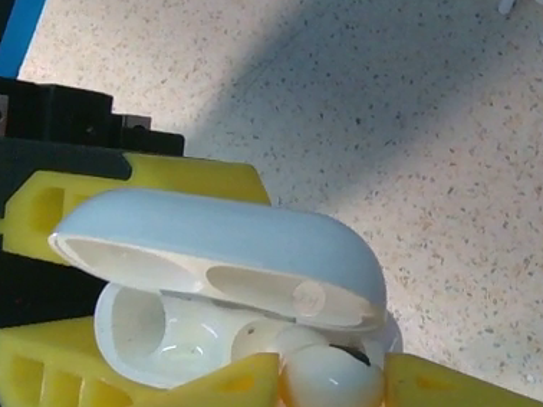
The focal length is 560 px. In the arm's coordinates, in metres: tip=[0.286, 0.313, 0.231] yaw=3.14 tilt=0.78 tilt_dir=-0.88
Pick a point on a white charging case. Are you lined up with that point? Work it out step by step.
White charging case: at (197, 268)
Spot straight below the gripper: (333, 383)
Offset right in the image ≈ -0.015 m
Offset up in the image ≈ 0.020 m
Image right, in the arm's axes = (cos(yaw), sin(yaw)) = (cos(3.14), sin(3.14)) = (-1.000, 0.002)
Image up, in the arm's axes = (-sin(yaw), cos(yaw)) = (-0.002, -1.000)
Move = offset right × image right + offset up × image up = -0.015 × (-1.000, 0.002) + 0.020 × (-0.002, -1.000) = (0.015, -0.020) m
New position = tip + move = (0.286, 0.313) + (0.015, -0.020) = (0.301, 0.293) m
Distance to move = √(0.015² + (-0.020)²) = 0.025 m
Lined up (within 0.02 m)? 0.025 ≥ 0.02, so no
